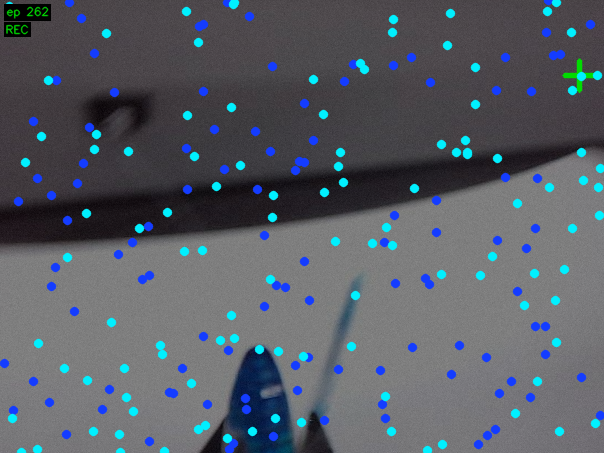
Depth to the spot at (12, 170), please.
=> 87 cm.
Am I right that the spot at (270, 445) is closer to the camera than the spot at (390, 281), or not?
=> Yes.
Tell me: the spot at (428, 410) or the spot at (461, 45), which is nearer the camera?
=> The spot at (428, 410).
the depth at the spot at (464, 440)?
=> 40 cm.
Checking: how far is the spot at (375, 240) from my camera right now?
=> 45 cm.
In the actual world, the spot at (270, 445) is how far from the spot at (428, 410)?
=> 35 cm.
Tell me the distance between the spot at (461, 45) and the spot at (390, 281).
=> 60 cm.
